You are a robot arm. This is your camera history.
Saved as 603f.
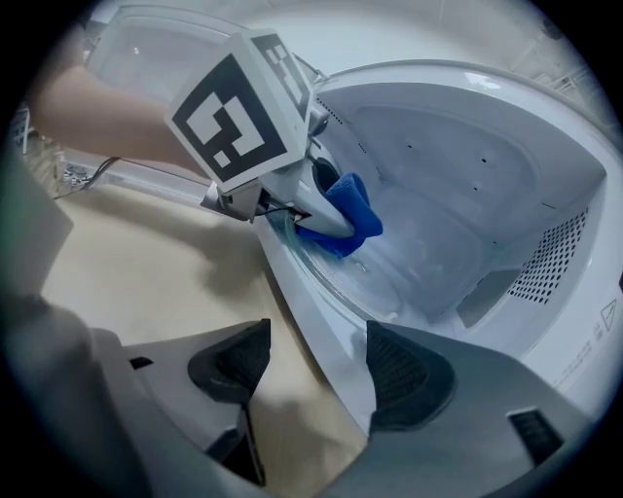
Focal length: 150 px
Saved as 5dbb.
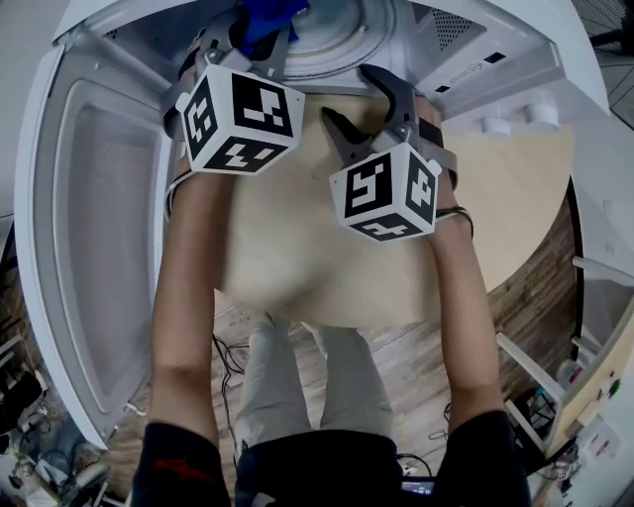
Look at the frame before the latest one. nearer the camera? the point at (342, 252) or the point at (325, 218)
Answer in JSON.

{"result": "point at (325, 218)"}

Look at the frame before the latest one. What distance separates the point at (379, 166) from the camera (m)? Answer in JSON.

{"result_m": 0.288}

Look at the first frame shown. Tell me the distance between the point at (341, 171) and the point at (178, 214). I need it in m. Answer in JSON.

{"result_m": 0.219}

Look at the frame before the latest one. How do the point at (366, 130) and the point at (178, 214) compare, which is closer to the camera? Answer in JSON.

{"result": "point at (178, 214)"}

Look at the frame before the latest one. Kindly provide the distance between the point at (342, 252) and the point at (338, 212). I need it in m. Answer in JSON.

{"result_m": 0.067}

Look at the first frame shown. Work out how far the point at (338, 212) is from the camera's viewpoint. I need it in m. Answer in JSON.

{"result_m": 0.143}

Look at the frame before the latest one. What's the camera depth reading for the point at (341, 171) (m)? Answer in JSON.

{"result_m": 0.165}

